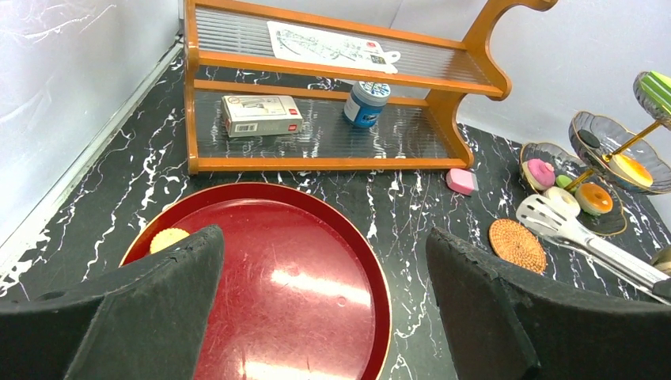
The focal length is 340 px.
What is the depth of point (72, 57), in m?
0.407
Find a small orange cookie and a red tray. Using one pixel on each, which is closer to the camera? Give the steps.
Small orange cookie: at (593, 197), depth ≈ 68.3 cm
Red tray: at (299, 322), depth ≈ 38.8 cm
Compare the depths: 38.8 < 68.3
Closer: red tray
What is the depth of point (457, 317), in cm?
11.4
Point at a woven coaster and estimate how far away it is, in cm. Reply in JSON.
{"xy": [516, 245], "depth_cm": 57.2}
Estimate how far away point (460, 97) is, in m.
0.643
